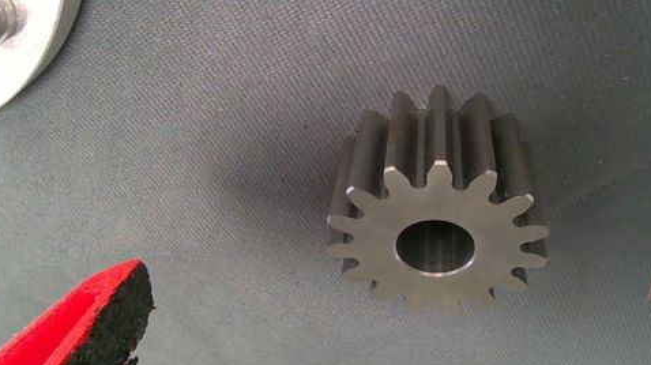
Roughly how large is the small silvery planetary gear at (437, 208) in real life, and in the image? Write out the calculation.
Physical span ~ 4.4 cm
Opposite edges: (437, 87), (437, 301)
Span in the image = 301 - 87 = 214 px
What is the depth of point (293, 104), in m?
0.113
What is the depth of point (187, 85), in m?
0.113
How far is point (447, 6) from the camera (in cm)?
9.6
